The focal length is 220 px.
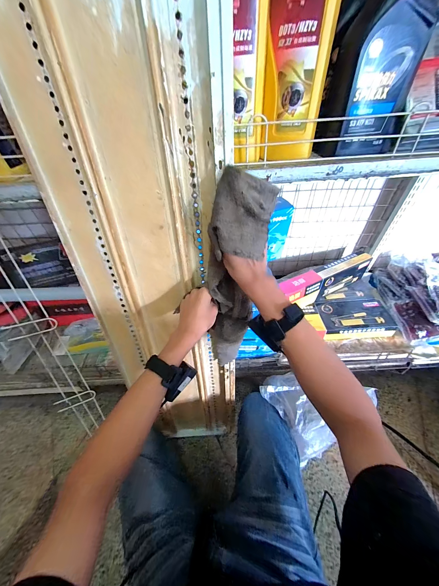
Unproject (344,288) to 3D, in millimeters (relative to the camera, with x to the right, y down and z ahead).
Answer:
(556, -19, 984)

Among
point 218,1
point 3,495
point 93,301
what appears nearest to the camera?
point 218,1

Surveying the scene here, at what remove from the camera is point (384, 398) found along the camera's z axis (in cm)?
92.9

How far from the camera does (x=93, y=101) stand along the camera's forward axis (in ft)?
1.057

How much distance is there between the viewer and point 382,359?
812 millimetres

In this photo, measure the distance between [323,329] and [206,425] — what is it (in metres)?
0.565

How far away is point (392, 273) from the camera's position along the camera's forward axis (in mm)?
1032

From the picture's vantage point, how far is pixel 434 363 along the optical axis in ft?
2.705

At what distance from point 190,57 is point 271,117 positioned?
0.145 metres

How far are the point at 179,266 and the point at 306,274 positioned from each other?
576mm

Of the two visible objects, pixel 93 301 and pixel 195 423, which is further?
pixel 195 423

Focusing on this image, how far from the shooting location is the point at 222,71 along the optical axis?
286mm

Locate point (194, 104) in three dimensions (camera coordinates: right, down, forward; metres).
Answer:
(-0.037, -0.274, 0.322)

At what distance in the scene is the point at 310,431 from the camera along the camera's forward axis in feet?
2.050

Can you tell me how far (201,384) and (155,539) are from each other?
321mm

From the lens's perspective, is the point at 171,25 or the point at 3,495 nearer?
the point at 171,25

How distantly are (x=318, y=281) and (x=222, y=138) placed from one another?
2.166 ft

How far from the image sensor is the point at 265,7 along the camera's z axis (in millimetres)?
281

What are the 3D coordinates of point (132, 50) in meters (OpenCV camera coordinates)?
(-0.114, -0.320, 0.292)

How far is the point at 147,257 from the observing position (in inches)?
17.90

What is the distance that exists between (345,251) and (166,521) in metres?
1.103

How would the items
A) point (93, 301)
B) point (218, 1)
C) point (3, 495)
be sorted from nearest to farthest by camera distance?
point (218, 1), point (93, 301), point (3, 495)
